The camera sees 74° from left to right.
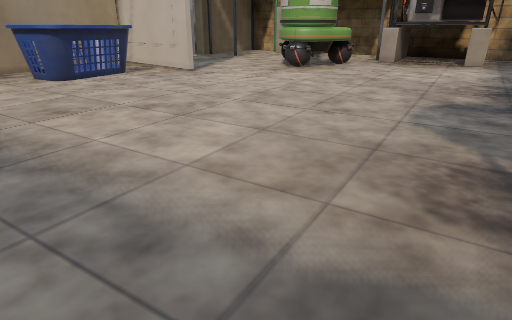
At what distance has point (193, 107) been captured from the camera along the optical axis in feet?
3.871

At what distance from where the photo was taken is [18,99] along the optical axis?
4.266 feet

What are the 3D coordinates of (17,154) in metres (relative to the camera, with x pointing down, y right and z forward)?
(-0.012, -0.523, 0.744)

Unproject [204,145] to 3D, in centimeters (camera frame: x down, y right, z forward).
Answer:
(-3.4, -12.2, 80.3)

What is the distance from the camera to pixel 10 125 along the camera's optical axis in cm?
96.0

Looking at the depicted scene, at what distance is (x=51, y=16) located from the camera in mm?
2123

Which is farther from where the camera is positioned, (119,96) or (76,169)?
(119,96)

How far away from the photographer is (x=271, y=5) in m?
3.790

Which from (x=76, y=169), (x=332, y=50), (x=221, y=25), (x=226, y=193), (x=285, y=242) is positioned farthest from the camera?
(x=221, y=25)

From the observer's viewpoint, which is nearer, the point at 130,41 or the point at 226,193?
the point at 226,193

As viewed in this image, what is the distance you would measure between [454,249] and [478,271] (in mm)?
41

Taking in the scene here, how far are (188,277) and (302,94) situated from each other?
114.1 cm

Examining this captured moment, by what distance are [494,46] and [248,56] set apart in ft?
6.921

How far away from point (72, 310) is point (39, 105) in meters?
1.101

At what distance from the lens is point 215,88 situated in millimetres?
1543

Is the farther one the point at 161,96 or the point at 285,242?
the point at 161,96

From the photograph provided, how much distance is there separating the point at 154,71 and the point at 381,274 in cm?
201.8

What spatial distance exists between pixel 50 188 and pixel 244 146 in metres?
0.399

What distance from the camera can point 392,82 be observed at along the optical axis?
67.89 inches

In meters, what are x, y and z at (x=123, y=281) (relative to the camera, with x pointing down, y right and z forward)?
(0.134, -0.146, 0.375)

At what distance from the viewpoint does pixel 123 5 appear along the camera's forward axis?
2.429 metres

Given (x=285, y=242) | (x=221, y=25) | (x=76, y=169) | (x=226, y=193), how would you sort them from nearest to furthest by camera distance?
1. (x=285, y=242)
2. (x=226, y=193)
3. (x=76, y=169)
4. (x=221, y=25)

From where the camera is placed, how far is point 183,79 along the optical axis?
1.802 meters
